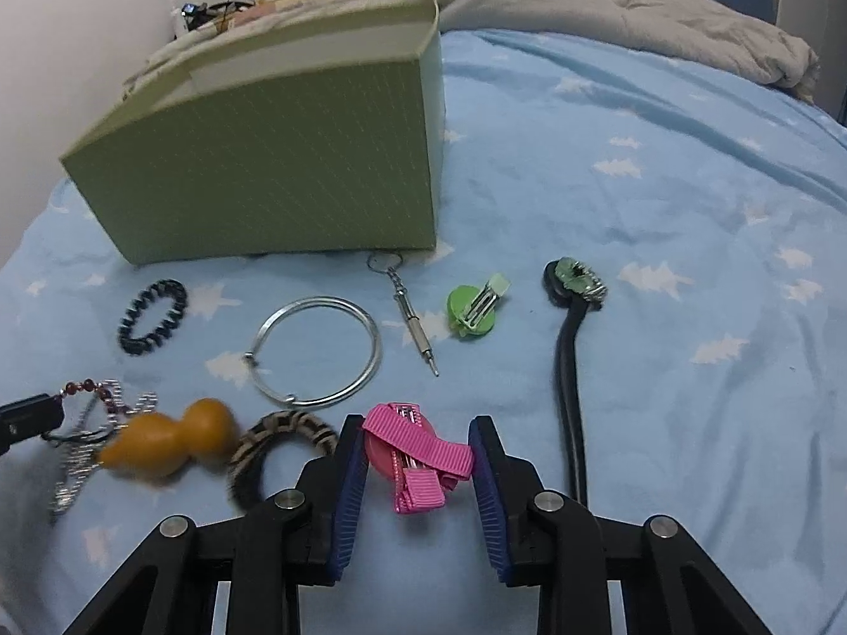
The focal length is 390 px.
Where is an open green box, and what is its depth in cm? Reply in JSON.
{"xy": [265, 158], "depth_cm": 17.1}
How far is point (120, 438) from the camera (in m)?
0.135
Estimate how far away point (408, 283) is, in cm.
20.0
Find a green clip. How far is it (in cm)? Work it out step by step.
Location: (471, 310)
Edges: (472, 285), (488, 333)
Apparent size = √((488 − 472)² + (333 − 285)²) = 51 px
Real size ≈ 2.3 cm
Distance from the camera = focal length × real size / apparent size = 390 × 2.3 / 51 = 17.6 cm
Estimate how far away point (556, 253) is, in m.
0.200
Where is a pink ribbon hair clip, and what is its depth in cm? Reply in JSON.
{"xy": [418, 459], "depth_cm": 10.1}
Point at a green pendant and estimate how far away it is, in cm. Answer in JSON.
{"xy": [576, 278], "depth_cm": 17.8}
